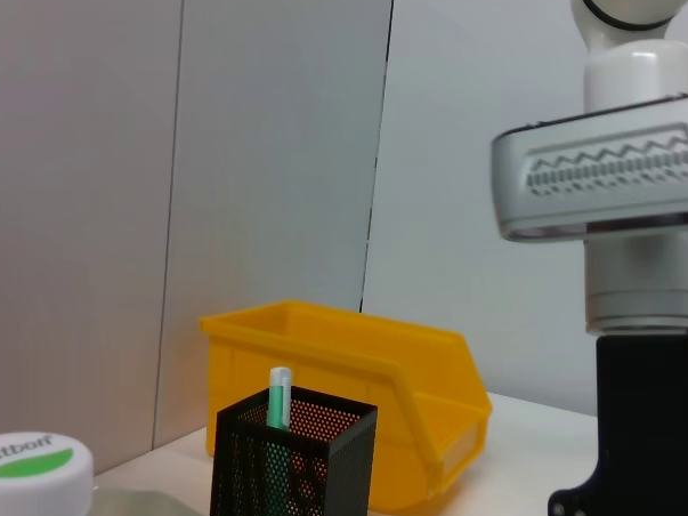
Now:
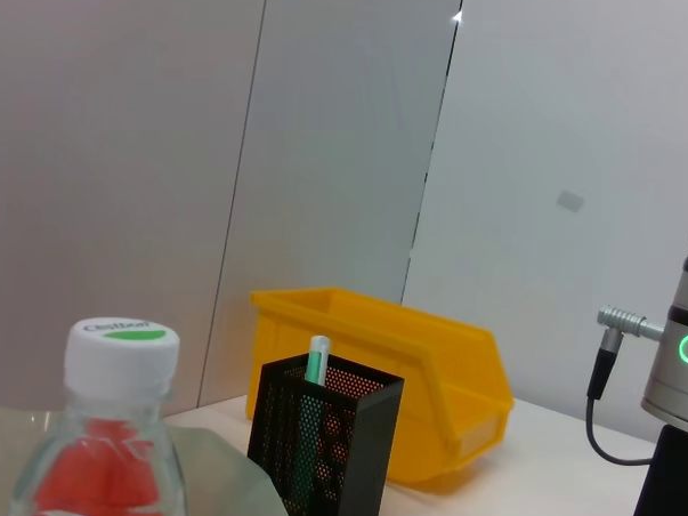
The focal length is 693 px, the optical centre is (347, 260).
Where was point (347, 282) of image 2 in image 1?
[303, 290]
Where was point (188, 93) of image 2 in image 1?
[106, 106]
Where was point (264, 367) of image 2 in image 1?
[219, 413]
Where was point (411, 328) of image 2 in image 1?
[376, 337]
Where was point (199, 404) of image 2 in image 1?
[154, 445]
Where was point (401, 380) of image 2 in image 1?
[374, 409]
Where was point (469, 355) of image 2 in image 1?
[441, 361]
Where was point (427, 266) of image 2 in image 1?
[385, 263]
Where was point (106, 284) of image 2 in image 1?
[31, 331]
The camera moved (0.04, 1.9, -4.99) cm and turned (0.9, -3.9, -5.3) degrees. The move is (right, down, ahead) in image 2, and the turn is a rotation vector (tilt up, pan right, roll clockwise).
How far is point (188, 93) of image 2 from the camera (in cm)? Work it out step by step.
Same point in image 1: (106, 106)
Lens distortion: small
Without the rotation = (106, 106) rotated by (-0.9, 3.9, 5.3) degrees = (173, 101)
Parallax in x = 173 - 188 = -15 px
Pixels from centre = 173 - 347 = -174 px
Depth = (focal length * move right - pixels from centre * move ahead) / parallax = (693 * 0.04 - (-174) * (-4.99)) / (-15) = (27.72 - 868.26) / (-15) = -840.54 / (-15) = 56.0 cm
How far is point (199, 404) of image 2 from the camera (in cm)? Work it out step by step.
Same point in image 1: (154, 445)
Lens distortion: small
Without the rotation = (154, 445) rotated by (-0.9, 3.9, 5.3) degrees = (187, 437)
Parallax in y = 437 - 404 = 33 px
Pixels from centre = 437 - 260 = 177 px
Depth = (focal length * move down - pixels from centre * move ahead) / parallax = (693 * 1.9 - 177 * (-4.99)) / 33 = (1316.7 - (-883.23)) / 33 = 2199.93 / 33 = 66.7 cm
